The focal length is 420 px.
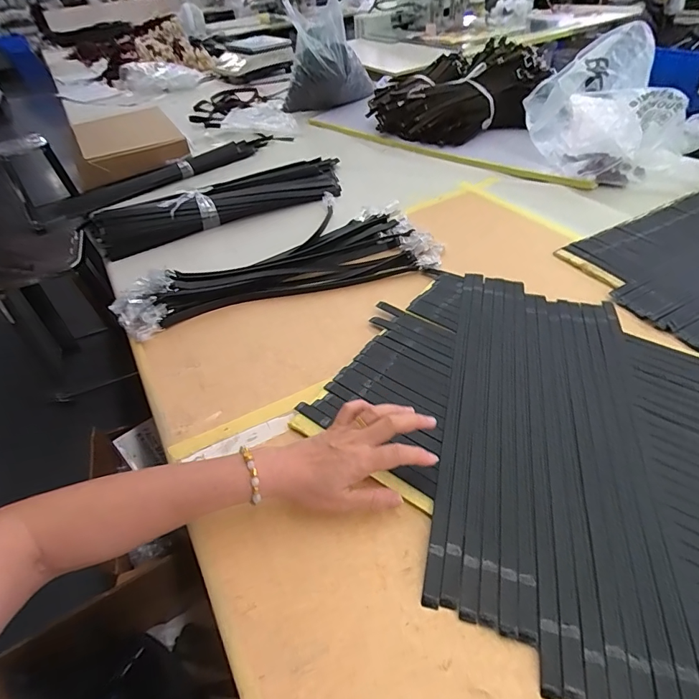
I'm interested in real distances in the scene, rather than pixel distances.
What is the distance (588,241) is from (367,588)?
2.320 ft

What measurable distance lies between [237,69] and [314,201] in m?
1.339

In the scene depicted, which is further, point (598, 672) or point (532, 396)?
point (532, 396)

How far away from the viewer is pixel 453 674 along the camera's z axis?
338mm

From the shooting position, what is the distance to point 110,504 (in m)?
0.369

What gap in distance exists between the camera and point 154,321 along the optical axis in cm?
66.5

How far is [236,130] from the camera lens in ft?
4.323

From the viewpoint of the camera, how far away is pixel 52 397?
1.603m

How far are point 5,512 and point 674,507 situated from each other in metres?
0.609

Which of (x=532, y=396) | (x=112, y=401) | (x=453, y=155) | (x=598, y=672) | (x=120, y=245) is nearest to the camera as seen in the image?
(x=598, y=672)

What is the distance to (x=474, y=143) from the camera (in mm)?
1154

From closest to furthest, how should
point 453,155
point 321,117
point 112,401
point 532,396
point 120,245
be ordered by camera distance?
1. point 532,396
2. point 120,245
3. point 453,155
4. point 321,117
5. point 112,401

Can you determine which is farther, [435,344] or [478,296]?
[478,296]

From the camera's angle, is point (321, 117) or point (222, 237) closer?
point (222, 237)

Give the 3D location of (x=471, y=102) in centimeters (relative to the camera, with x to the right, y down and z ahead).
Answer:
(32.7, -66.4, 113.1)

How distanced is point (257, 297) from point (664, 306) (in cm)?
63.5

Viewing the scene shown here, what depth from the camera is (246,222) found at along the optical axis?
0.929 meters

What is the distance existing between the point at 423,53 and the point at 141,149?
5.163 ft

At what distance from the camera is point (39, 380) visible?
5.591 feet

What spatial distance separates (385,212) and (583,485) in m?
0.640

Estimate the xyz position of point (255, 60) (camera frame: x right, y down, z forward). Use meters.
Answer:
(-0.417, -1.277, 1.857)

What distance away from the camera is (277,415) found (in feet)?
1.769

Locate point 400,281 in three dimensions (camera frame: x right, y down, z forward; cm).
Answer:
(8.9, -11.9, 73.7)
